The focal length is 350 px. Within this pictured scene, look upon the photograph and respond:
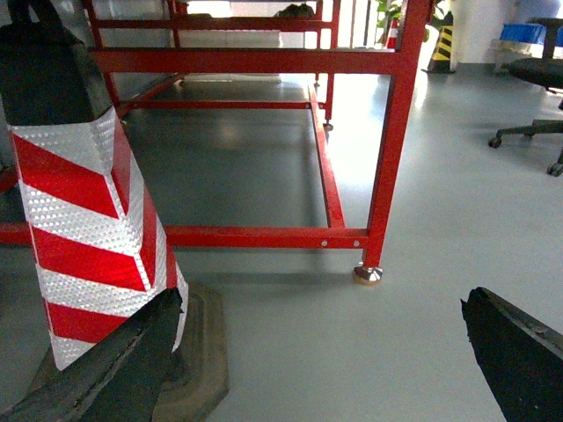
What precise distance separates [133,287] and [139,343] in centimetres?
48.9

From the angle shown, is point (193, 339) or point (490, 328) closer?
point (490, 328)

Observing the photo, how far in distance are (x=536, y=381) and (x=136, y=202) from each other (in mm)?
544

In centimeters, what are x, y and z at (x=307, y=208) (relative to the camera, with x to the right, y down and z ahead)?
(7.3, -3.6, 132.6)

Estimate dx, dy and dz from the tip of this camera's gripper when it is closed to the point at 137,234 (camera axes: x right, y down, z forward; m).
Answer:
(-0.228, 0.000, 0.414)

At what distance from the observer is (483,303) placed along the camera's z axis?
0.09 meters

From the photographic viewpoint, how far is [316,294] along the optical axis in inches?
35.53

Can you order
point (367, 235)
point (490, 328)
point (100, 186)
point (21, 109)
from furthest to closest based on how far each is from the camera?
1. point (367, 235)
2. point (100, 186)
3. point (21, 109)
4. point (490, 328)

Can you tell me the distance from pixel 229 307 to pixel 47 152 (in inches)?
21.64

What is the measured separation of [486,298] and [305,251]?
99.1 cm

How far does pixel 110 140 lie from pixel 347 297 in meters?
0.65

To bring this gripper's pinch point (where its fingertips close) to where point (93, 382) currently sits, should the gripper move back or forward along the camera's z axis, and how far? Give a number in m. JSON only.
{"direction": "back", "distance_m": 0.036}

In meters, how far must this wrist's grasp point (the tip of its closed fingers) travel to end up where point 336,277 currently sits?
0.89

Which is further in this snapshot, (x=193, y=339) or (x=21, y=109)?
(x=193, y=339)

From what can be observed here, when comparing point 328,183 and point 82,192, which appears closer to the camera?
point 82,192

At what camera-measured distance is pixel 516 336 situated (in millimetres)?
80

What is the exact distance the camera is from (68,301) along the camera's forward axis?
0.51 metres

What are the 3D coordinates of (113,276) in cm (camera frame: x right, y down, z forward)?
(-25.0, 8.4, 50.6)

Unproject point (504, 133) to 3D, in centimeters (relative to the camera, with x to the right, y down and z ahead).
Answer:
(117.2, -46.3, 190.5)

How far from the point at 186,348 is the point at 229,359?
0.09 metres

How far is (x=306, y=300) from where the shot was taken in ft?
2.91

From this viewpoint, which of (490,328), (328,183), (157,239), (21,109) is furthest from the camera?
(328,183)

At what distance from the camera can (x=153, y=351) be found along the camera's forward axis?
0.08 m

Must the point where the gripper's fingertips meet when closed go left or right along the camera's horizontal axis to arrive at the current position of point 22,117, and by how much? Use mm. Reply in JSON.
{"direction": "left", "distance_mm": 317}

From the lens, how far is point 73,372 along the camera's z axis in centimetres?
6.9

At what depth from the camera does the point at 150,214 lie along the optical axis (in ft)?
1.95

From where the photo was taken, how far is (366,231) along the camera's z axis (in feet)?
3.02
